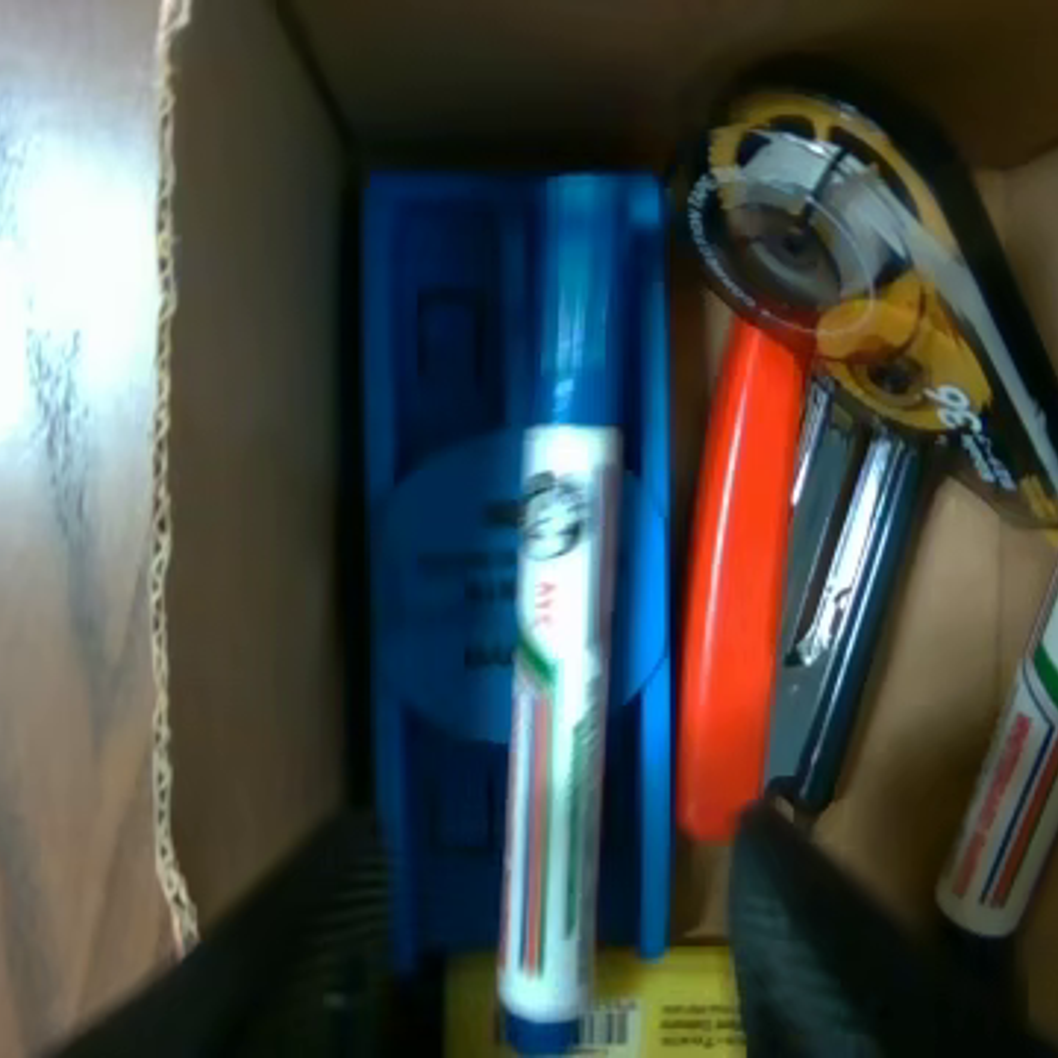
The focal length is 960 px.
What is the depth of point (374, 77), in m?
0.142
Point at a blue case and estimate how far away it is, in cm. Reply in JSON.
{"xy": [451, 224], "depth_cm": 16.4}
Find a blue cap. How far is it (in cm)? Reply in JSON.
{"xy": [589, 201], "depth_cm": 14.6}
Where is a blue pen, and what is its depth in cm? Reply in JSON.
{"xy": [574, 442], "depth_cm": 14.6}
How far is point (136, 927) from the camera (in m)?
0.191
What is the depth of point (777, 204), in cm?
13.9
